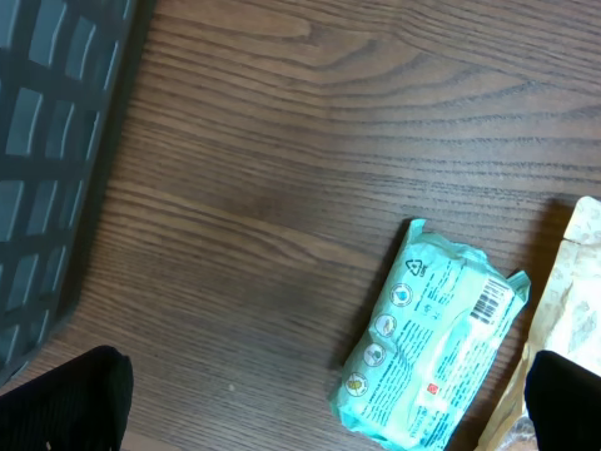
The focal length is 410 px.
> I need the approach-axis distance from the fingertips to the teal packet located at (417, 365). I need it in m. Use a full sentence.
Ignoring sideways offset, the teal packet is ahead of the fingertips along the gripper's pointing direction by 0.100 m.
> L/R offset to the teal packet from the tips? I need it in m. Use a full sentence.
The side-to-side move that centers the gripper on the teal packet is 0.053 m to the right.
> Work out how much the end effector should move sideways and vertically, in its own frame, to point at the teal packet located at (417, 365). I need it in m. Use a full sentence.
The in-plane displacement from the gripper axis to the teal packet located at (417, 365) amounts to 0.053 m to the right and 0.098 m down.
